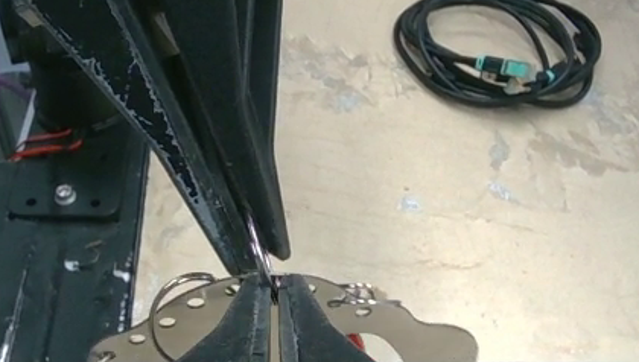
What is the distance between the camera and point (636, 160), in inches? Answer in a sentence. The distance from the camera to point (636, 160) is 20 inches.
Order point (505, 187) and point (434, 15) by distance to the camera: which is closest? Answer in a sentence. Of the two, point (505, 187) and point (434, 15), the one nearest the camera is point (505, 187).
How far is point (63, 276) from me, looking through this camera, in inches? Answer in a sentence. The camera sees point (63, 276) at a depth of 15 inches.
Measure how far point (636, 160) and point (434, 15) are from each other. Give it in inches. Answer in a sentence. A string stretched from point (636, 160) to point (434, 15) would measure 9 inches.
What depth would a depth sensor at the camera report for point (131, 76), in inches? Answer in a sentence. The range from the camera to point (131, 76) is 5 inches.
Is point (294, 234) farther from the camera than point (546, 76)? No
